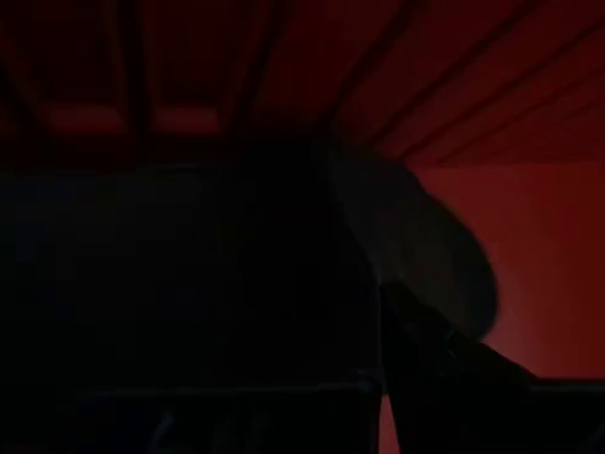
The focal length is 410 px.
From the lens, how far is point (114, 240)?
168 millimetres

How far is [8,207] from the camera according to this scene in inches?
6.48

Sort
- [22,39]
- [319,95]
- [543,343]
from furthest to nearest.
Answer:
[543,343] > [319,95] > [22,39]

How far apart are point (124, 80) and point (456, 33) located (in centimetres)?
9.3

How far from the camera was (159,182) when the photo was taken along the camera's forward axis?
173mm

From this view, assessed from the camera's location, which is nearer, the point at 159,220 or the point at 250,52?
the point at 250,52

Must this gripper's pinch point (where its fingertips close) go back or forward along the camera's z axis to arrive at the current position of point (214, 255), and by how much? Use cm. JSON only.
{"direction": "forward", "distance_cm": 6.0}

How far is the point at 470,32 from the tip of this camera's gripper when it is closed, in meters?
0.08

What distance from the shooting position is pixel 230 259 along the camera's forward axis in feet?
0.55

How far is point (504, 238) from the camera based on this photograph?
25.2cm

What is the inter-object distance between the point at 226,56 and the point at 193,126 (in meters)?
0.04

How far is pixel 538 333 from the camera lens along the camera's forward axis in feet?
0.81

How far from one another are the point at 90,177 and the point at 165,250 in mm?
42

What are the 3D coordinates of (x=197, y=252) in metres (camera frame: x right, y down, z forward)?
(-0.042, 0.010, 0.168)

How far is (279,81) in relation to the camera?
0.12 m

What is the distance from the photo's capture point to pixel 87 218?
0.551 ft

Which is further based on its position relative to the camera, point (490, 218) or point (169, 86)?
point (490, 218)

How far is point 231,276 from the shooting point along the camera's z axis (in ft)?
0.54

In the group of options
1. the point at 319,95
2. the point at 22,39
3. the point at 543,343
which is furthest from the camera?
the point at 543,343

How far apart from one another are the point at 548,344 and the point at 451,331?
0.739 ft

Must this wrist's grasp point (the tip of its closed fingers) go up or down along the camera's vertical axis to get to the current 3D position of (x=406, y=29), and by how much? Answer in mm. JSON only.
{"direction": "up", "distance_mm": 72}

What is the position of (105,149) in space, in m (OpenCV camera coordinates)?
(-0.071, -0.028, 0.156)

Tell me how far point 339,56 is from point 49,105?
8.5 cm

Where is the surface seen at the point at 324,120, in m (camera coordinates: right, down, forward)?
(0.009, -0.040, 0.155)

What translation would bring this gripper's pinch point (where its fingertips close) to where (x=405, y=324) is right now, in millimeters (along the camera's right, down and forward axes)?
(-1, -2, -33)

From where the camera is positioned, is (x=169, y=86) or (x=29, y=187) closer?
(x=169, y=86)

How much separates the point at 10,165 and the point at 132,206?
0.143ft
